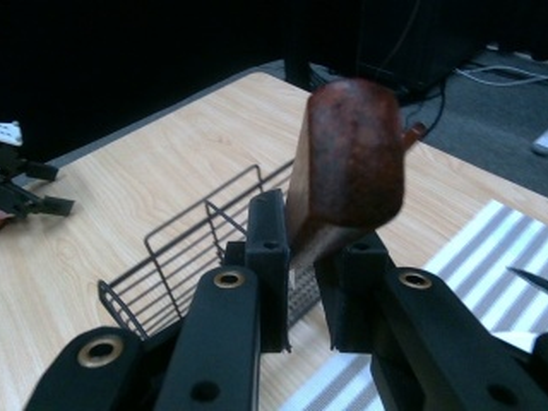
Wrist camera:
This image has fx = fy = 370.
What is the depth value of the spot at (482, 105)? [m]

1.66 metres.

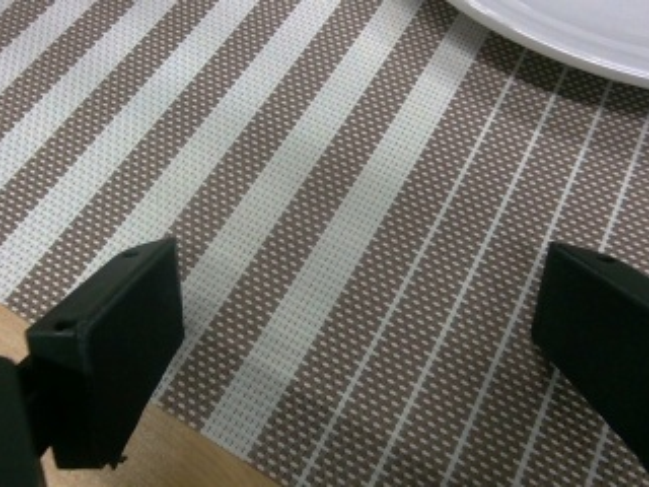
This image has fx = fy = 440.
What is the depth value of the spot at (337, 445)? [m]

0.09 metres.

